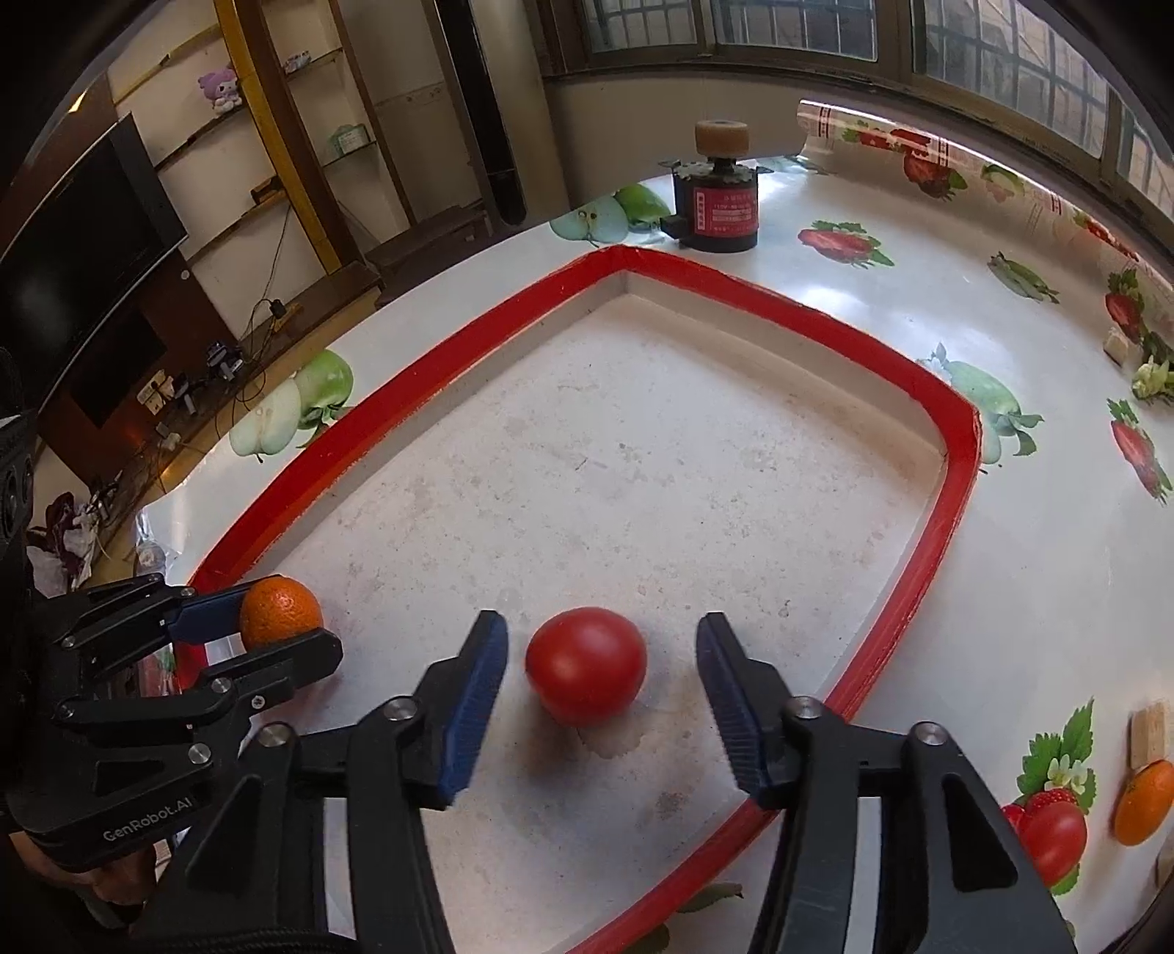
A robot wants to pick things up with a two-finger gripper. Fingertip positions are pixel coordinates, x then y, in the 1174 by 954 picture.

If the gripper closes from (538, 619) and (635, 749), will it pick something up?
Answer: Yes

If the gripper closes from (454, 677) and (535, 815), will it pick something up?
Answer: No

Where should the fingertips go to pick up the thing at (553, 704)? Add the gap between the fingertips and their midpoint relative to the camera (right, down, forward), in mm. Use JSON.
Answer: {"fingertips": [[521, 732], [667, 613]], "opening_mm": 56, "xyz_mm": [-1, 49, 124]}

